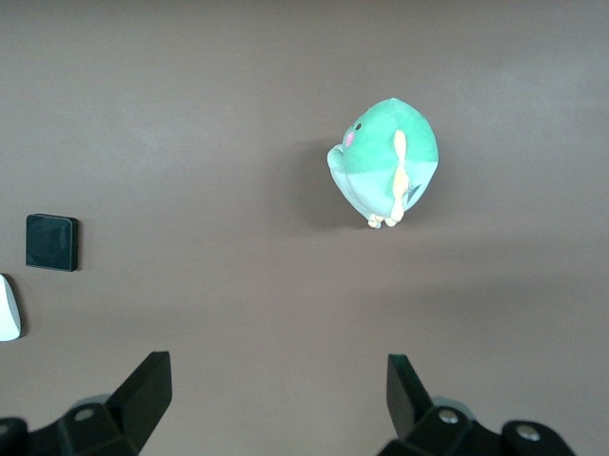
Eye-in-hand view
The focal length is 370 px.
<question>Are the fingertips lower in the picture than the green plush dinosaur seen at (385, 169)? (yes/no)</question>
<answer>Yes</answer>
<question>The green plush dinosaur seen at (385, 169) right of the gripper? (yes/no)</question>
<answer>Yes</answer>
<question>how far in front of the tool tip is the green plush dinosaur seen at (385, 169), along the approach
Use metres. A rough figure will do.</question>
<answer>0.23</answer>
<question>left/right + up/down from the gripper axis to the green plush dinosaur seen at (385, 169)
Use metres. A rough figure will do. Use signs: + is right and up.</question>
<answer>(0.09, 0.10)</answer>
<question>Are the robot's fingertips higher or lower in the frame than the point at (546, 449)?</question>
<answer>Higher</answer>
